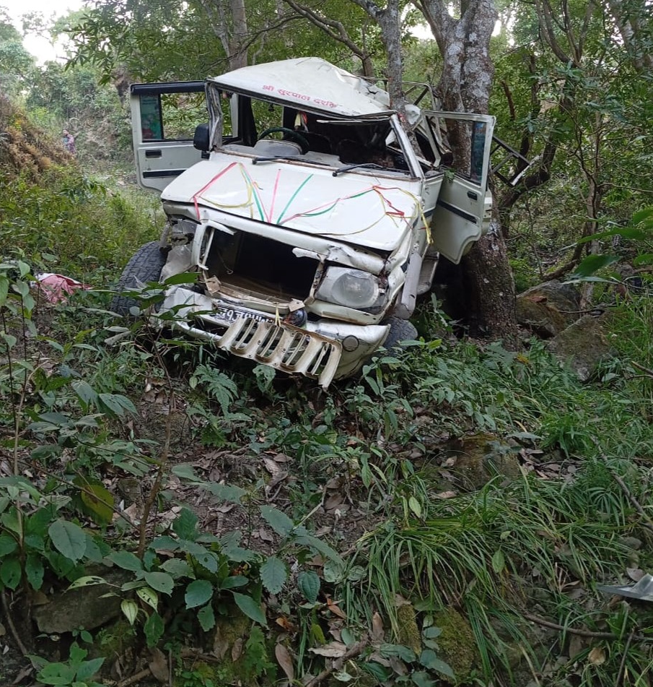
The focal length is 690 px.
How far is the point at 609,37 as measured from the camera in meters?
5.95

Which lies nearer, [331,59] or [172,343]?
[172,343]

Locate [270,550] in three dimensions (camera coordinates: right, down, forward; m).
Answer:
(-0.23, 0.87, 2.90)

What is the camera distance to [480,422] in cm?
373

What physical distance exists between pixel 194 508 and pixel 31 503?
807 millimetres

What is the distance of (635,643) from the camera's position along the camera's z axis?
2.34 metres

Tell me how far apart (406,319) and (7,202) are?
11.6 feet

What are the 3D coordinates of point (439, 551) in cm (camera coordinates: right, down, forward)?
(46, 84, 278)

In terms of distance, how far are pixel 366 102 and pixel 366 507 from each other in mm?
3516

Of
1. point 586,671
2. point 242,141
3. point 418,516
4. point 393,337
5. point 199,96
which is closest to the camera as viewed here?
point 586,671

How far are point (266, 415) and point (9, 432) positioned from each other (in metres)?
1.38

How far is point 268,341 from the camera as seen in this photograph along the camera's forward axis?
391cm

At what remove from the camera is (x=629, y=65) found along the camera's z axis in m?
5.90

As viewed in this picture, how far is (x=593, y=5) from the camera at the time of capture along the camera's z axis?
6281mm

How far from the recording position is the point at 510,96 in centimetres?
711

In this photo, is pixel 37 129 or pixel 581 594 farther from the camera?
pixel 37 129

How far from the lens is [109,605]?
2343 millimetres

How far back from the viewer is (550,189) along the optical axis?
7495mm

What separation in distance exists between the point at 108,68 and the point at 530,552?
7.60 meters

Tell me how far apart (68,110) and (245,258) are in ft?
43.6

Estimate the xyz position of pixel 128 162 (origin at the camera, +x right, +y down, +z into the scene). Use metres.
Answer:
(-3.95, -3.60, 13.81)

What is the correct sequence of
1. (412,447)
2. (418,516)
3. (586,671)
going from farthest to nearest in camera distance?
(412,447) > (418,516) > (586,671)

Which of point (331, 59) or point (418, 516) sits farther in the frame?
point (331, 59)
